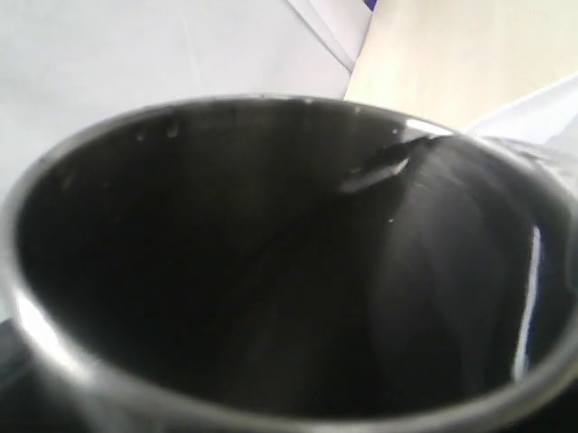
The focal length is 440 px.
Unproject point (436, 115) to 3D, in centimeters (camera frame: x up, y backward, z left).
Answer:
(9.1, -50.7, -17.0)

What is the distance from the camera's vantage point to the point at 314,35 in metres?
0.785

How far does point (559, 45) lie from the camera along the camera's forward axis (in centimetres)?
41.7

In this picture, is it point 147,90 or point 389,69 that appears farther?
point 389,69

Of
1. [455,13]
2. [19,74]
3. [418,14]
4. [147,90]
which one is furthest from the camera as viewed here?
[418,14]

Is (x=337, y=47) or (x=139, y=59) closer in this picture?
(x=139, y=59)

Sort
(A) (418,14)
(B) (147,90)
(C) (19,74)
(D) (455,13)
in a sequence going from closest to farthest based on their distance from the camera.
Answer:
(C) (19,74), (B) (147,90), (D) (455,13), (A) (418,14)

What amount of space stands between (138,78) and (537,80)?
0.427m

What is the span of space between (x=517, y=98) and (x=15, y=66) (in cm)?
48.7

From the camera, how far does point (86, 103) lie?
483 mm

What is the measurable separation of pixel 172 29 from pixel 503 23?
406mm

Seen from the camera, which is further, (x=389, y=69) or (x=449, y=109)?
(x=389, y=69)

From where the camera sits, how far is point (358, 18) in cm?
86.1

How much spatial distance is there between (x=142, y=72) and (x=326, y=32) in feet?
1.255

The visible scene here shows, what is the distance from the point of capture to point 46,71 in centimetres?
46.5

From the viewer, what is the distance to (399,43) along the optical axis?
708 millimetres

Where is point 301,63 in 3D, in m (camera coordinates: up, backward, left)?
(0.219, -0.737, -0.023)

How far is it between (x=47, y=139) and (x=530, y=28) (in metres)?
0.507

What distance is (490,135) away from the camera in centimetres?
41.4

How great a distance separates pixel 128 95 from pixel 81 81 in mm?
51

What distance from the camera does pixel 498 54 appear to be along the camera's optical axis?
48.4 cm

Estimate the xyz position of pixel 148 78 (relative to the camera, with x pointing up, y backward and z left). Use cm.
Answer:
(14.4, -54.3, 16.8)

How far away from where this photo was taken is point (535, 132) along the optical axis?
14.80 inches
